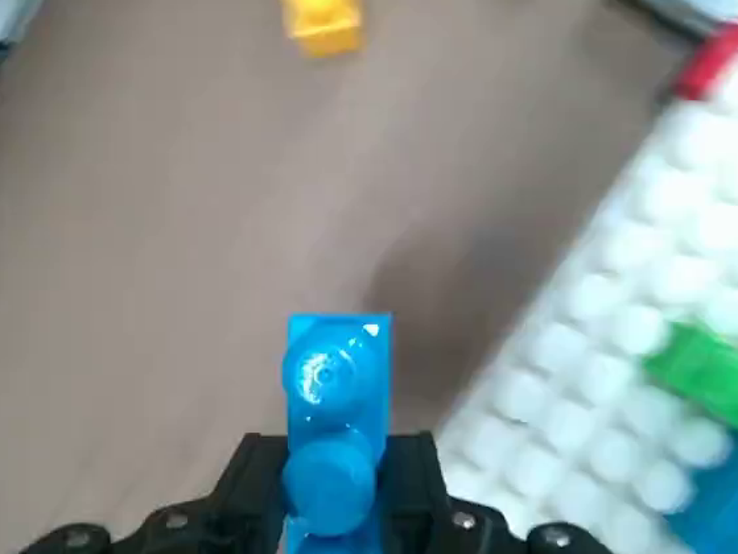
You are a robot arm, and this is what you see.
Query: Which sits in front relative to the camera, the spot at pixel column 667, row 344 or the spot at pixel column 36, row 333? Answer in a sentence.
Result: Of the spot at pixel column 36, row 333 and the spot at pixel column 667, row 344, the one nearer the lens is the spot at pixel column 667, row 344.
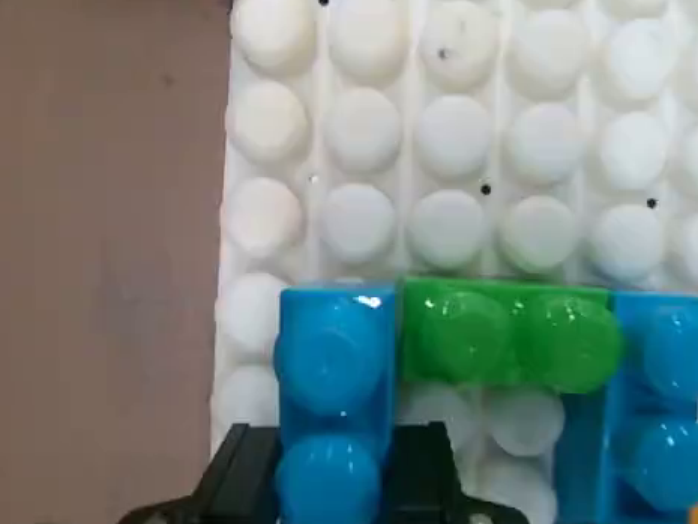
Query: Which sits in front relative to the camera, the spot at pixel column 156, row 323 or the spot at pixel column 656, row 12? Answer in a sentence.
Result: Of the spot at pixel column 656, row 12 and the spot at pixel column 156, row 323, the one nearer the lens is the spot at pixel column 656, row 12.
